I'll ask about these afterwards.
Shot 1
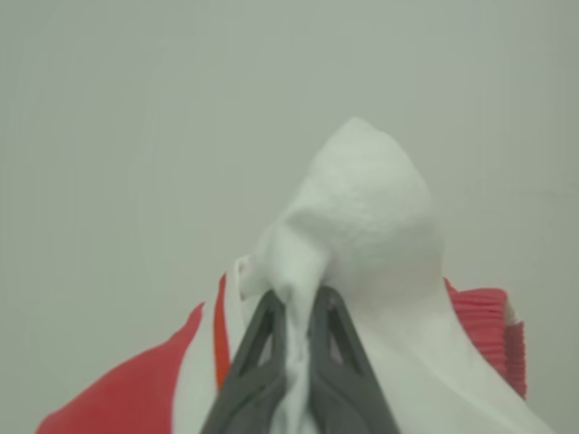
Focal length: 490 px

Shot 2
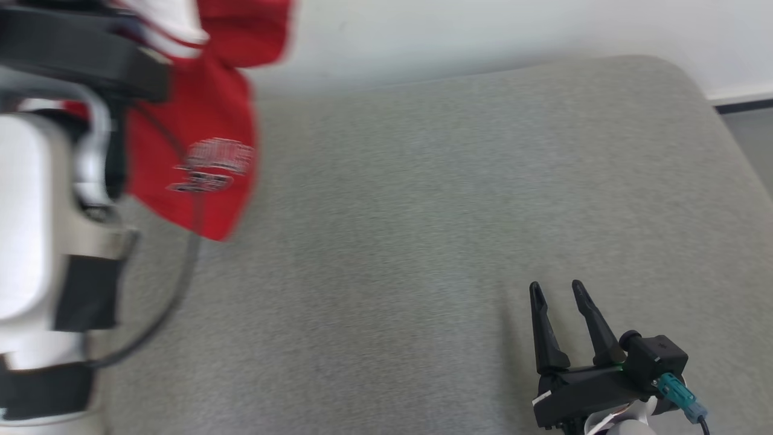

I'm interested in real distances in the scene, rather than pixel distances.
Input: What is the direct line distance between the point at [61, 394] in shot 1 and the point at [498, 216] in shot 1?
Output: 391 millimetres
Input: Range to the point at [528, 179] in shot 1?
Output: 386 millimetres
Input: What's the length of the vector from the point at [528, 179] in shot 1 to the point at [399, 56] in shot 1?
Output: 138 millimetres
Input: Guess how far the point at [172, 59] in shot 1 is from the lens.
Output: 394 millimetres
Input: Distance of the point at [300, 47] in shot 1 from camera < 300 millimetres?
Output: nope
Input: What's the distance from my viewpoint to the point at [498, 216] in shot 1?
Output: 384 millimetres
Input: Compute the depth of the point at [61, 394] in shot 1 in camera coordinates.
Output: 397 millimetres
